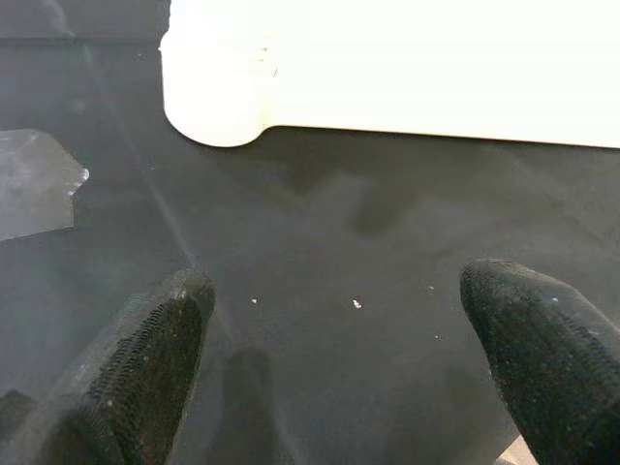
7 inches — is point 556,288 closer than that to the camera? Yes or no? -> Yes.
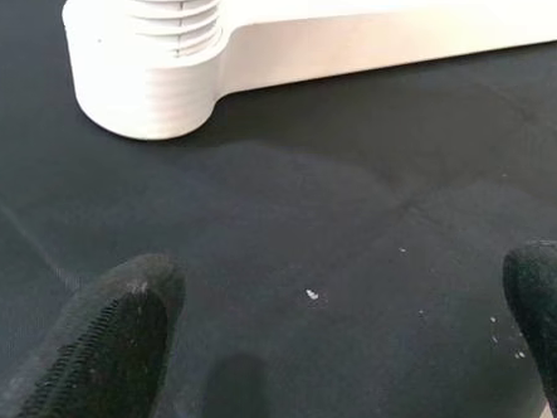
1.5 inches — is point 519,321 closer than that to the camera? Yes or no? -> No.
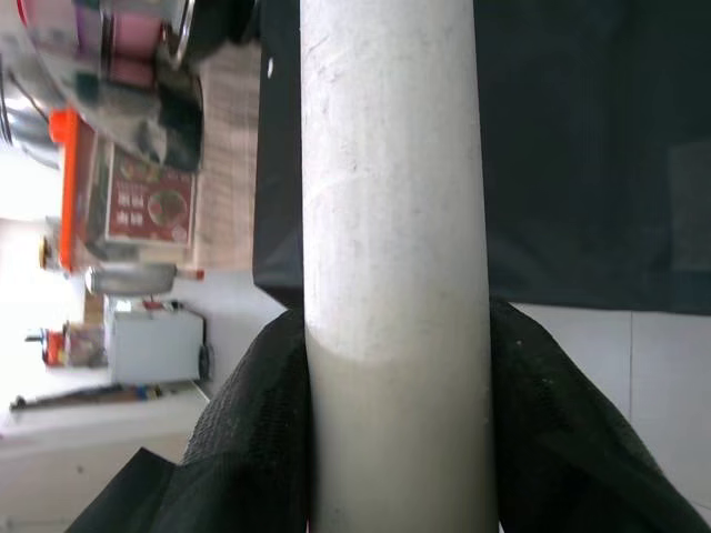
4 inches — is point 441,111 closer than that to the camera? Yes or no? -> Yes.
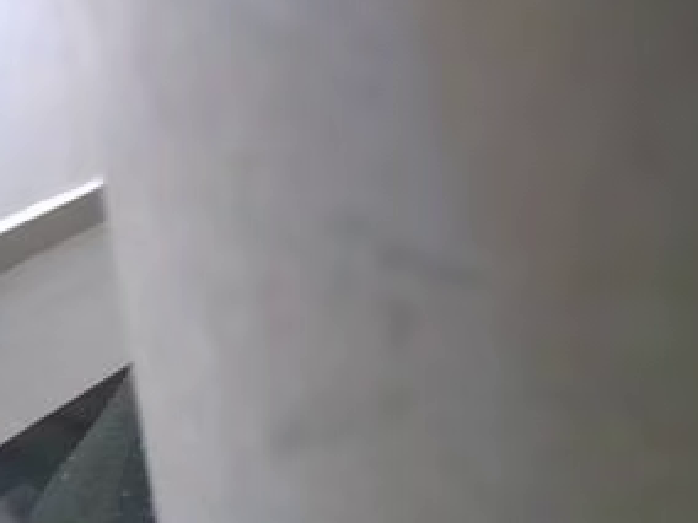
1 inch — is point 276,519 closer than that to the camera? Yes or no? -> No.
